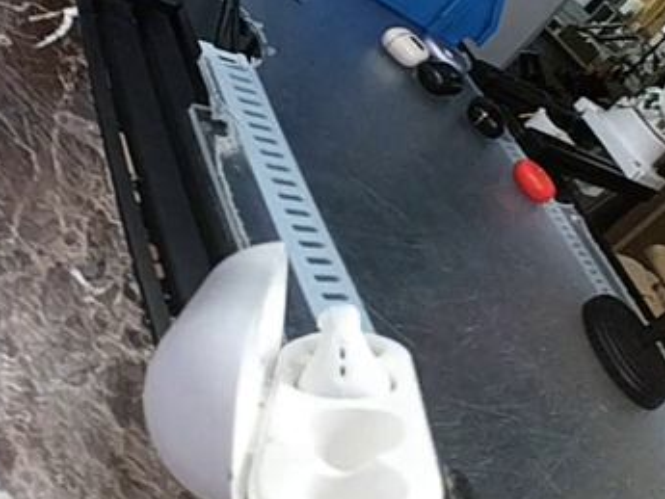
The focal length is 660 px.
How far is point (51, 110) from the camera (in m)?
0.29
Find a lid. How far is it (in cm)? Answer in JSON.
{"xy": [214, 361], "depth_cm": 7.6}
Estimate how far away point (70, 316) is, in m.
0.23
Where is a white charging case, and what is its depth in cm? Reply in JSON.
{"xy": [330, 472], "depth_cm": 7.1}
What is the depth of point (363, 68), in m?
0.58
